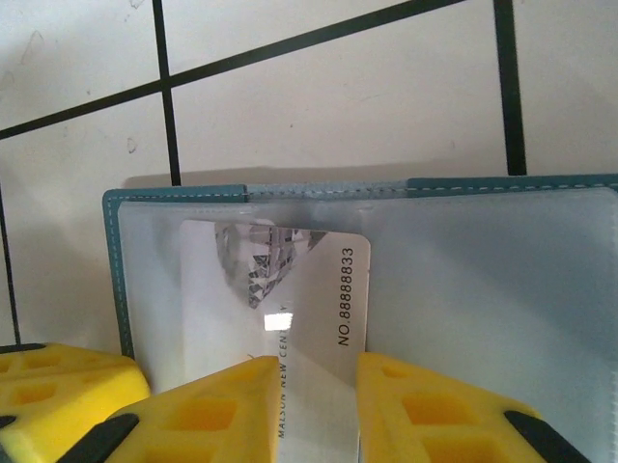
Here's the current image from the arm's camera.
From the middle of the image, which direction, right or left, should a sideways sweep go so that it reaches the border having never met the holder @ [174, 198]?
Right.

If a marble started at the holder @ [174, 198] and rolled straight toward the left edge of the photo, would it cross the photo's centre line?
No.

